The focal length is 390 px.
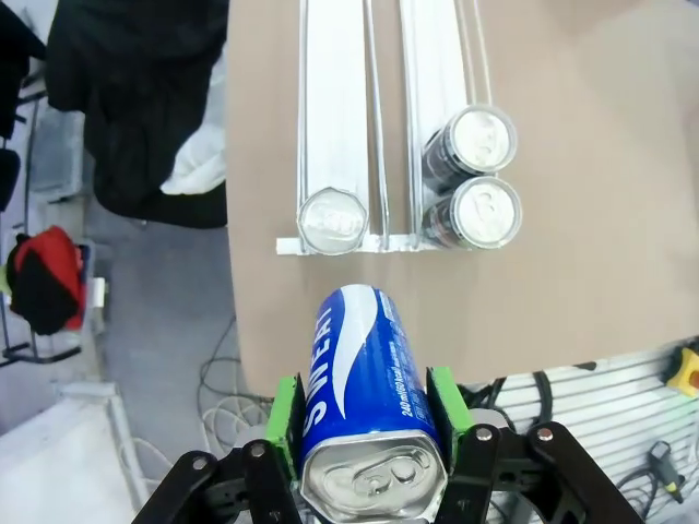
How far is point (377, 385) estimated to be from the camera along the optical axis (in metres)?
0.121

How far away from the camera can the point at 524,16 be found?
0.406 meters

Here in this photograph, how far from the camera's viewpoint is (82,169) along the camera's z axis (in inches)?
45.87

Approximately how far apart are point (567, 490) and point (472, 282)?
36.7 cm

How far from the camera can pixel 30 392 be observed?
1.367 metres

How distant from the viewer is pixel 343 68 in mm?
405

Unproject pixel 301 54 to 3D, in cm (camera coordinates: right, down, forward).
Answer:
(-6.5, -26.6, 40.5)

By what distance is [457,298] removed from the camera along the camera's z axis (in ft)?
1.430

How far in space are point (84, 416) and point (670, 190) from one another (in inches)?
72.01

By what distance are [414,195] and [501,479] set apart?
0.357m

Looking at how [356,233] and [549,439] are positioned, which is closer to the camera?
[549,439]

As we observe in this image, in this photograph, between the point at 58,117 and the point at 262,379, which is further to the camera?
the point at 58,117

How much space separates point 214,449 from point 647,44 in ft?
5.700

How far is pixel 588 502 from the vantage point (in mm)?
71

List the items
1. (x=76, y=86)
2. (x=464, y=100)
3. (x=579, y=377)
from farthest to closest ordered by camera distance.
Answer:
(x=76, y=86), (x=579, y=377), (x=464, y=100)

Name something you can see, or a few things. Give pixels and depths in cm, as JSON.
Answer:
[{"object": "blue can", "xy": [355, 349], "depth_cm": 14.0}]

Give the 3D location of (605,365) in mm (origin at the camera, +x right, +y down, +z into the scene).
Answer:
(438, 146, 594)

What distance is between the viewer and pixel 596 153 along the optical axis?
1.391 feet
